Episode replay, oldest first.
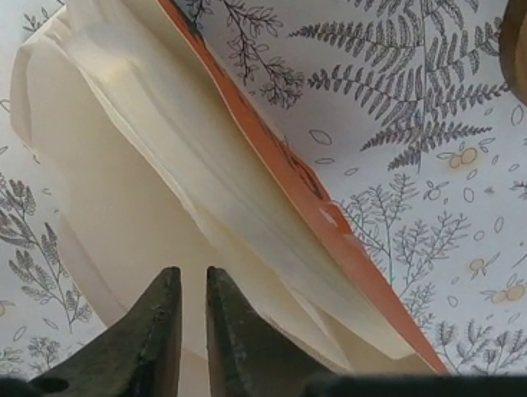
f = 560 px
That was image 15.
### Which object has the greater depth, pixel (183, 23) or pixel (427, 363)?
Pixel (183, 23).

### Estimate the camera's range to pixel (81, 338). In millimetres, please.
302 mm.

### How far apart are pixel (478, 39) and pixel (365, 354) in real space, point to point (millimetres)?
148 mm.

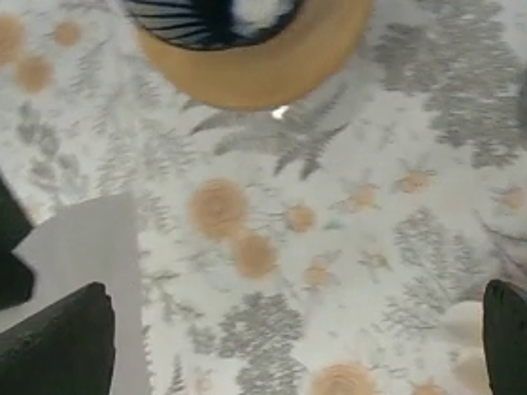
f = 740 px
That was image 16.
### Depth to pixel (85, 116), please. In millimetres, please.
535 mm.

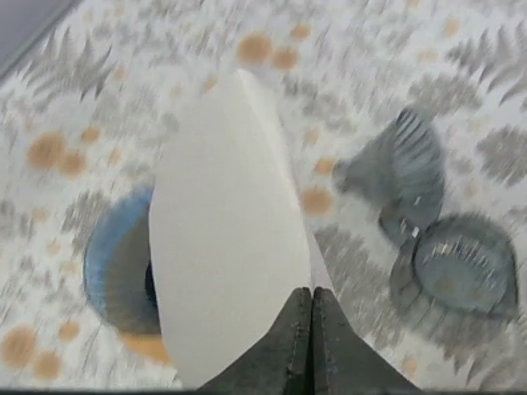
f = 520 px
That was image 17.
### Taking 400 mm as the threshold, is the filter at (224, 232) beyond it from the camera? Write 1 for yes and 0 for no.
0

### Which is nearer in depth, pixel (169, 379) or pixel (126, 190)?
Pixel (169, 379).

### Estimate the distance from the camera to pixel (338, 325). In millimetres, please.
109 mm.

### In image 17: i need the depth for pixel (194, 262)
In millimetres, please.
166 mm.

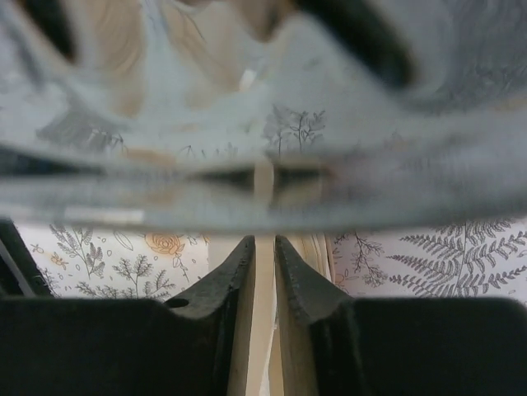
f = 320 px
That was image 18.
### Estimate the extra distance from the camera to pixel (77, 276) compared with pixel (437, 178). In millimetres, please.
77 mm.

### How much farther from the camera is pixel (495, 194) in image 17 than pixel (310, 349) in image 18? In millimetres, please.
428 mm.

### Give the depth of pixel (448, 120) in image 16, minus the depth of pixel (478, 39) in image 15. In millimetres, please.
226 mm.

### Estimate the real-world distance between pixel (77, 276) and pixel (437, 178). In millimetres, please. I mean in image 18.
280 mm.

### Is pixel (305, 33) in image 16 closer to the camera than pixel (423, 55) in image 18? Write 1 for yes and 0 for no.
0

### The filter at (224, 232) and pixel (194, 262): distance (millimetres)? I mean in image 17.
14 mm.

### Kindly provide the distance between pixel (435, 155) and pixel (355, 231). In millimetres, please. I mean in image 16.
70 mm.

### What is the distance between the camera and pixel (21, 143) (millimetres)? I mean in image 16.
546 mm.

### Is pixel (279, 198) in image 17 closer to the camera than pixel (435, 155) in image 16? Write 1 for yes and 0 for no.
1

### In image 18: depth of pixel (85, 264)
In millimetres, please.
258 mm.

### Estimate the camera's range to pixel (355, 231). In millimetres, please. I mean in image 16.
477 mm.

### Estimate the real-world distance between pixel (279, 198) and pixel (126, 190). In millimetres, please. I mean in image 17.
454 mm.

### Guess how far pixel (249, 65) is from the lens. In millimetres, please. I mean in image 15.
228 mm.

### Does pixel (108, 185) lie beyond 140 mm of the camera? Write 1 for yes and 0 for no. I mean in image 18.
1

